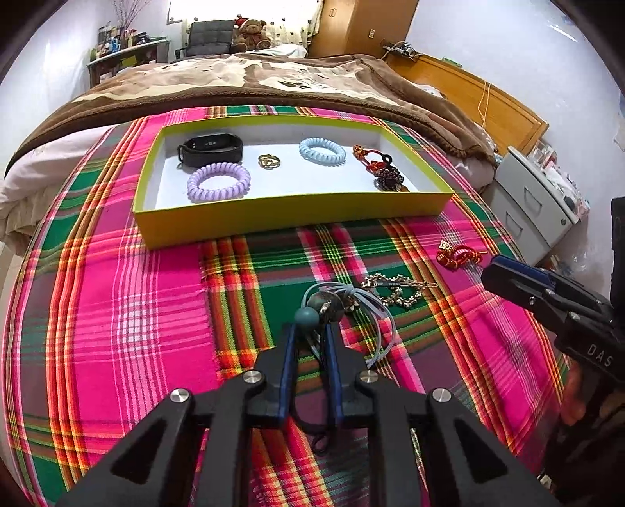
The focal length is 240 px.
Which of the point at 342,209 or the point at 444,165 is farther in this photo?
the point at 444,165

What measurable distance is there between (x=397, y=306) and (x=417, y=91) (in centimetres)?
122.4

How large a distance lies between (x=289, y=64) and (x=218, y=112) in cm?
127.1

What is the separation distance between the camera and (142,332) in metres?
0.107

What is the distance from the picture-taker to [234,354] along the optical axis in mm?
115

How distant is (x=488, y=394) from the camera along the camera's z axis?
122 millimetres

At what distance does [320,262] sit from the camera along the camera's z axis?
16.1 cm

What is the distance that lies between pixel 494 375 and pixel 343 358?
14.6 cm

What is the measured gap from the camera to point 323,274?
156mm

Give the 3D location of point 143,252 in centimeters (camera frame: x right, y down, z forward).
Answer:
(-11.3, -1.1, 13.5)

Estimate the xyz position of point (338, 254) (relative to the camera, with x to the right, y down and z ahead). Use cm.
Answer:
(2.1, -1.0, 16.8)

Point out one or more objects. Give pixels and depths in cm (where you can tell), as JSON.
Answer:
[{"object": "bright plaid cloth", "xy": [116, 312], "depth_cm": 10.8}, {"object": "grey drawer cabinet", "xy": [535, 203]}, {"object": "dark chair", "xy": [208, 37]}, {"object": "brown blanket", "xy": [273, 81], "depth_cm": 68.7}, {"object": "bed", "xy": [97, 129]}, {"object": "wooden wardrobe", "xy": [367, 23]}]

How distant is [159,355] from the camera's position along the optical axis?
0.103 m

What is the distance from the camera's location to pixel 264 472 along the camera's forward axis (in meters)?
0.081

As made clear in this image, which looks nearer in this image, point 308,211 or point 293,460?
point 293,460

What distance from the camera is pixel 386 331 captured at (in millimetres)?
141

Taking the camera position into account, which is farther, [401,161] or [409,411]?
[401,161]

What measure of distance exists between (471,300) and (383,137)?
0.237 metres
